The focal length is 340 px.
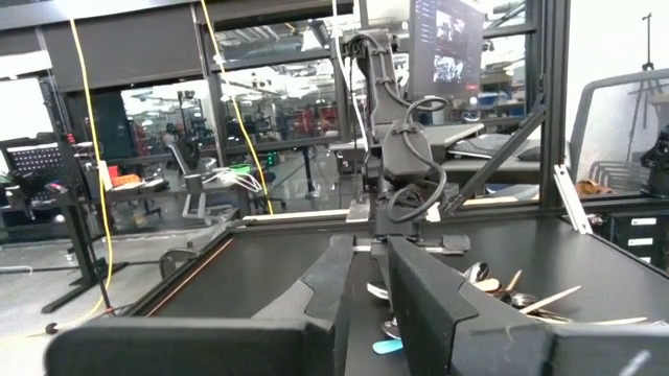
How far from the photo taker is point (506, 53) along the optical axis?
11.121 ft

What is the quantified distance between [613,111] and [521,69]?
2.533m

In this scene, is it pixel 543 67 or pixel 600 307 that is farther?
pixel 543 67

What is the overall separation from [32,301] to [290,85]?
9.531ft

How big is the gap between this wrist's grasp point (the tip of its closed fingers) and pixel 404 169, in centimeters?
31.2

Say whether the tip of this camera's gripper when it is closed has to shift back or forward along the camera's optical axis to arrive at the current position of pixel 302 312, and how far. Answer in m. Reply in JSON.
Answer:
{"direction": "back", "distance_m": 0.050}

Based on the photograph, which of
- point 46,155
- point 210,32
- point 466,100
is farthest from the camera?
point 210,32

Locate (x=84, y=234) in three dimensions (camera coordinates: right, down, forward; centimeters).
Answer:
(-205.3, 34.8, 271.2)

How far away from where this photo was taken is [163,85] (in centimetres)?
349.7

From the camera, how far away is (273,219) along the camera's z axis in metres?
0.844

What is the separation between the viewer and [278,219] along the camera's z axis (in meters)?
0.839

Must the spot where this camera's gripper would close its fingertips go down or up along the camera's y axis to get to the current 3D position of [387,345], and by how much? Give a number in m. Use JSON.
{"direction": "down", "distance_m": 0.149}

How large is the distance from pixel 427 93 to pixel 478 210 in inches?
19.10

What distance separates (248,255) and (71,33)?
3.744 meters

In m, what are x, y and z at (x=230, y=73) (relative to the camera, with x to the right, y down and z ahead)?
(-1.118, -1.234, 3.523)

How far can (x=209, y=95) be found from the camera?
336.7 centimetres

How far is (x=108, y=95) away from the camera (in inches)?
137.77

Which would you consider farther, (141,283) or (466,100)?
(141,283)

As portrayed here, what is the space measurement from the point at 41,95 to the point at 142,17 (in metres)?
1.291

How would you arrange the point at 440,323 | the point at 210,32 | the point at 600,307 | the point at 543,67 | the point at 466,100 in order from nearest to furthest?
the point at 440,323 → the point at 600,307 → the point at 543,67 → the point at 466,100 → the point at 210,32

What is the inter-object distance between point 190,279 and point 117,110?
372.3 cm

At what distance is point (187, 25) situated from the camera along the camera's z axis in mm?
3116

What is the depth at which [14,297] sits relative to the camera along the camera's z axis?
277.8cm

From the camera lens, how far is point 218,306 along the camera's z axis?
489 mm

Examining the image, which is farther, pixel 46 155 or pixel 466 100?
pixel 46 155

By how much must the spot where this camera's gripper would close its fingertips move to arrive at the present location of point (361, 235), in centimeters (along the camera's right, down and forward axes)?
(3.9, 7.3, 60.0)

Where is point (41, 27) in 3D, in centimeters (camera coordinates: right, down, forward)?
(-276.4, -153.1, 312.8)
